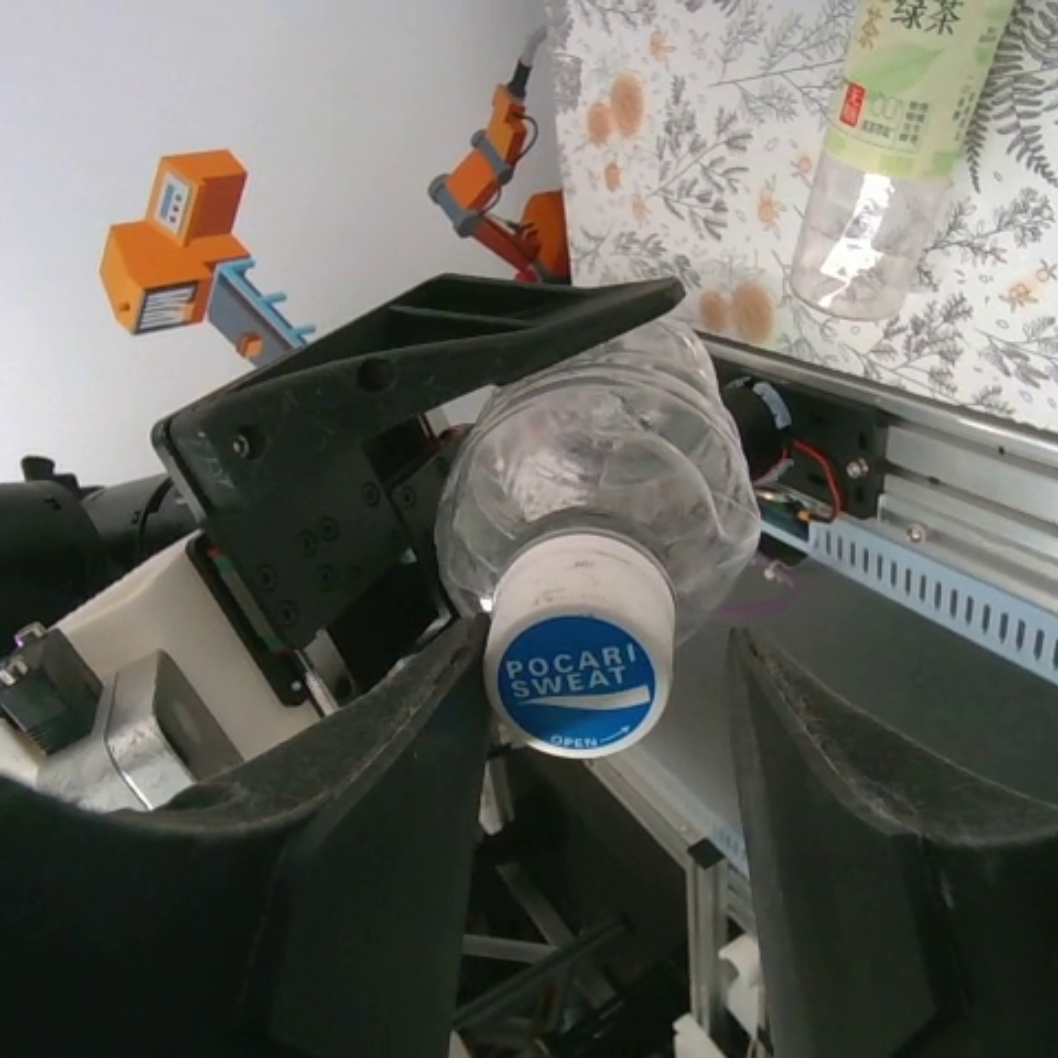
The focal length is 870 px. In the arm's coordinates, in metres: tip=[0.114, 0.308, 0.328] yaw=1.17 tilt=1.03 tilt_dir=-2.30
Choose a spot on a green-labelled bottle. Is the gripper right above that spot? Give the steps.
Green-labelled bottle: at (891, 155)
Where the gripper would land: right of the image
Gap right in the image ~ -0.183 m
Gap up in the image ~ 0.024 m
Image right, in the arm's axes = (cos(yaw), sin(yaw)) = (cos(1.17), sin(1.17)) = (0.390, 0.921)
Image up, in the arm's axes = (-sin(yaw), cos(yaw)) = (-0.921, 0.390)
Move = gap right * image right + gap up * image up = -0.183 * (0.390, 0.921) + 0.024 * (-0.921, 0.390) = (-0.093, -0.159) m
Target = tip + move = (0.114, 0.308) + (-0.093, -0.159) = (0.021, 0.149) m
Length of the move = sqrt((-0.093)**2 + (-0.159)**2) = 0.184 m
Lined up (within 0.02 m)? 0.184 >= 0.02, so no
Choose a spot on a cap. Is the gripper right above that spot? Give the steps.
Cap: at (583, 657)
Where the gripper would land: right of the image
Gap right in the image ~ 0.015 m (measured parallel to the ground, though from here the point appears left of the landing spot)
Gap up in the image ~ 0.013 m
Image right, in the arm's axes = (cos(yaw), sin(yaw)) = (cos(1.17), sin(1.17)) = (0.390, 0.921)
Image up, in the arm's axes = (-sin(yaw), cos(yaw)) = (-0.921, 0.390)
Move = gap right * image right + gap up * image up = 0.015 * (0.390, 0.921) + 0.013 * (-0.921, 0.390) = (-0.006, 0.019) m
Target = tip + move = (0.114, 0.308) + (-0.006, 0.019) = (0.108, 0.327) m
Length of the move = sqrt((-0.006)**2 + 0.019**2) = 0.01992 m
Lined up (within 0.02 m)? 0.01992 < 0.02, so yes
